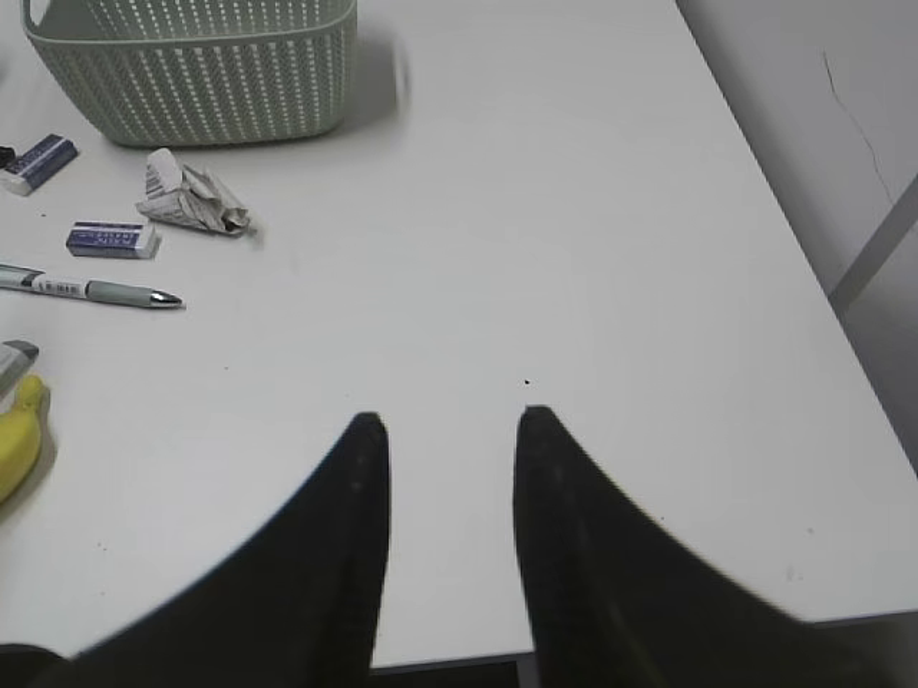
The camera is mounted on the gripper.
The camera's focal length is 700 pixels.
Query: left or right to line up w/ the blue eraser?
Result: left
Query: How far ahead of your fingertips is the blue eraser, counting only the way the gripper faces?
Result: 32.0 centimeters
